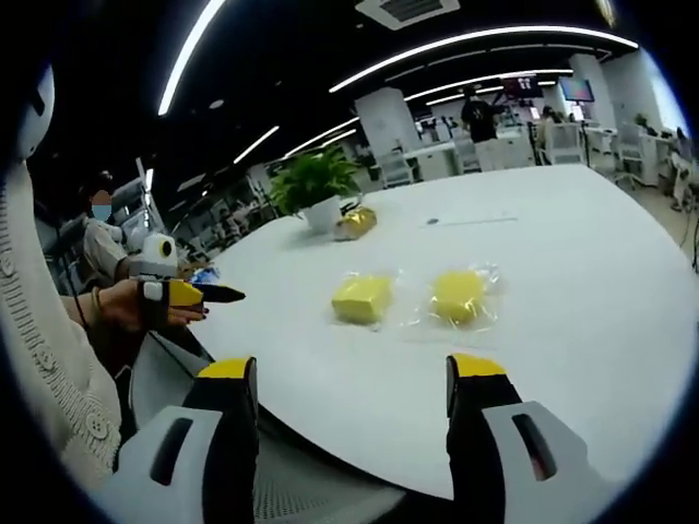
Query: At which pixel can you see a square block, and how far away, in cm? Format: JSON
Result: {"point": [360, 296], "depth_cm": 37.2}
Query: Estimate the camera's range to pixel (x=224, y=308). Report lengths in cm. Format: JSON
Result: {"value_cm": 65.4}
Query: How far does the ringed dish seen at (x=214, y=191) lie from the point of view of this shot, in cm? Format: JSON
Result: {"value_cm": null}
